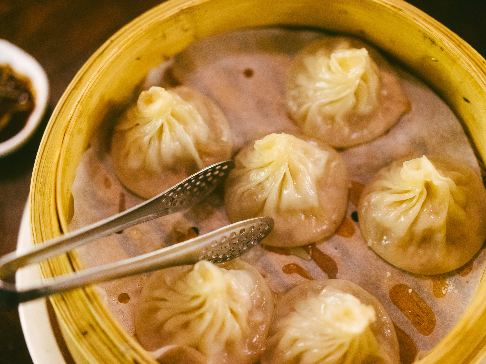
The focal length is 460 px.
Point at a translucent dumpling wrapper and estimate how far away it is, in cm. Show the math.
Location: (288, 188)
Endpoints: (231, 172), (346, 205)
Size in the image = √((346 − 231)² + (205 − 172)²) = 120 px
True size ≈ 5.2 cm
Depth = focal length × true size ÷ size in the image = 460 × 5.2 ÷ 120 = 19.9 cm
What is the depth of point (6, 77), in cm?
25.1
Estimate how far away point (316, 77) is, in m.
0.220
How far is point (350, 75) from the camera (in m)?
0.208
